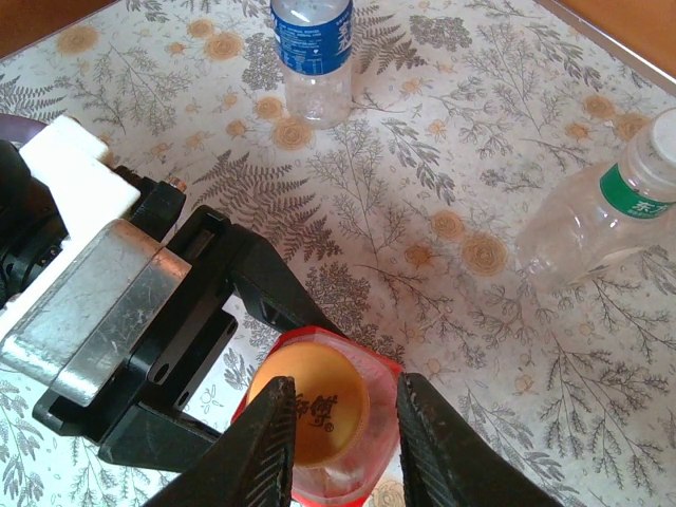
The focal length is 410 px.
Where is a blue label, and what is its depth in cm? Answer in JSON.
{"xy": [311, 50], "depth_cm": 31.3}
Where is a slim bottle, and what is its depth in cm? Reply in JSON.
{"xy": [604, 216], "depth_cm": 24.0}
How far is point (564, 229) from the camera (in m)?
0.266
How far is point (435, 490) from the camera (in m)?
0.066
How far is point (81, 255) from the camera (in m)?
0.098
